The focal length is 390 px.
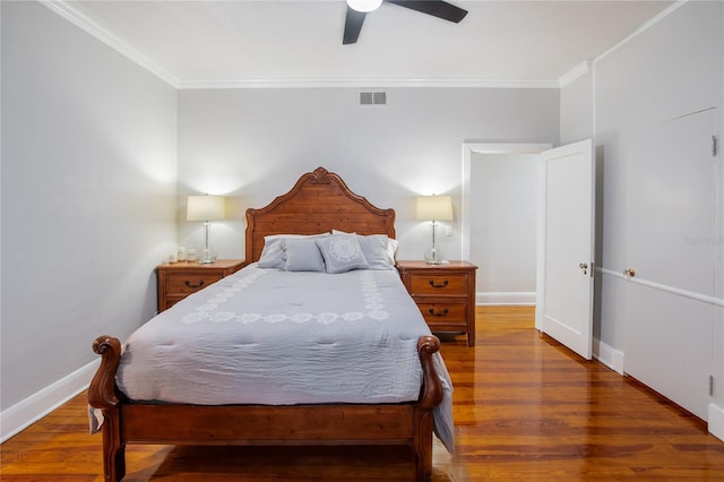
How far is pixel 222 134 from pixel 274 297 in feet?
8.24

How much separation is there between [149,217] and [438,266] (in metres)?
2.81

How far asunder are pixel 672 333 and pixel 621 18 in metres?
2.25

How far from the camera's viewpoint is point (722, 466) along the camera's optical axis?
197 cm

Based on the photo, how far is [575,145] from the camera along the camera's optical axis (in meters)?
3.49

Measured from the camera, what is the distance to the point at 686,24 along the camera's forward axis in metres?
2.56

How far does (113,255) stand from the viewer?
3205 mm

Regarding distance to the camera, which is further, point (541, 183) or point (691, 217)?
point (541, 183)

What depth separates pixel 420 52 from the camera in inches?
136

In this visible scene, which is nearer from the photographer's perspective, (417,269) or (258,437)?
(258,437)

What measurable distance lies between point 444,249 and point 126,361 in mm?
3182

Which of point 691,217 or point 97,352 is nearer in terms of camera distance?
point 97,352

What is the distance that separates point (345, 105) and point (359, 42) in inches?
38.4

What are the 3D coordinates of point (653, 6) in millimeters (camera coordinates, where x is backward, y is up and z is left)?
(-2662, 1595, -1979)

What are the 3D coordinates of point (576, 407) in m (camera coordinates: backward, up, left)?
(-2.56, -1.09, -1.40)

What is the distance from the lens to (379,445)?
2018 mm

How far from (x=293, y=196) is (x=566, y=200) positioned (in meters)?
2.69

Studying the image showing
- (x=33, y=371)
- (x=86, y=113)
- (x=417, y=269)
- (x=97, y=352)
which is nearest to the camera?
(x=97, y=352)

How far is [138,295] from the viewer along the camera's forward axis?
3.57 meters

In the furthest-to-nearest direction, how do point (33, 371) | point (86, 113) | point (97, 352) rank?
1. point (86, 113)
2. point (33, 371)
3. point (97, 352)

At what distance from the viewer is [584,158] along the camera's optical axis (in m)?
3.37

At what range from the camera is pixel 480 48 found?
11.0ft

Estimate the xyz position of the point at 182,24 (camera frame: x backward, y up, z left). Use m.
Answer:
(-2.96, 1.64, 1.35)
